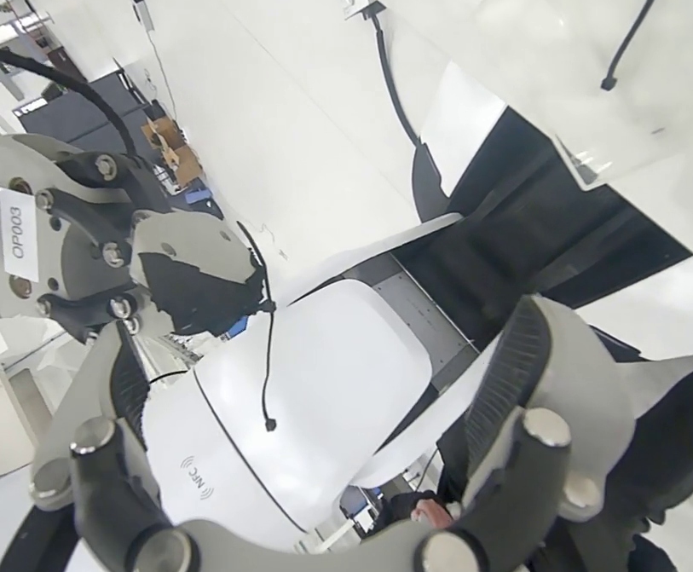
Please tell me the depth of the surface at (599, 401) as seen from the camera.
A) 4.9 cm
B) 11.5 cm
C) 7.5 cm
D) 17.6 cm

C) 7.5 cm

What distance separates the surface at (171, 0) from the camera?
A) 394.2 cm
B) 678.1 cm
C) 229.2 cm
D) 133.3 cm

C) 229.2 cm

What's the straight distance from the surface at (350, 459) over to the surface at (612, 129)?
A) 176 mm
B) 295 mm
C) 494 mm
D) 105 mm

B) 295 mm

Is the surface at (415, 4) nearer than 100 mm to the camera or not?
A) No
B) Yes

A) No

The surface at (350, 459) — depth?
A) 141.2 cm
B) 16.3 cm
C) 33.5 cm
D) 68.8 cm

C) 33.5 cm

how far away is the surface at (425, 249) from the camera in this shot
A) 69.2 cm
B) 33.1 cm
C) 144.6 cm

A) 69.2 cm

